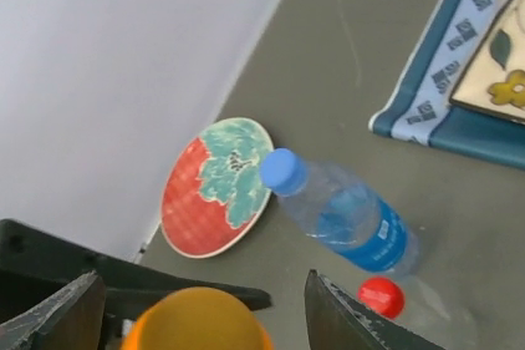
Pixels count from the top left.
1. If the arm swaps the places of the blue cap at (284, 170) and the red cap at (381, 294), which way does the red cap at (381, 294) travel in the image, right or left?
Left.
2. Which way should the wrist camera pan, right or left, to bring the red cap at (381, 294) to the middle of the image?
Right.
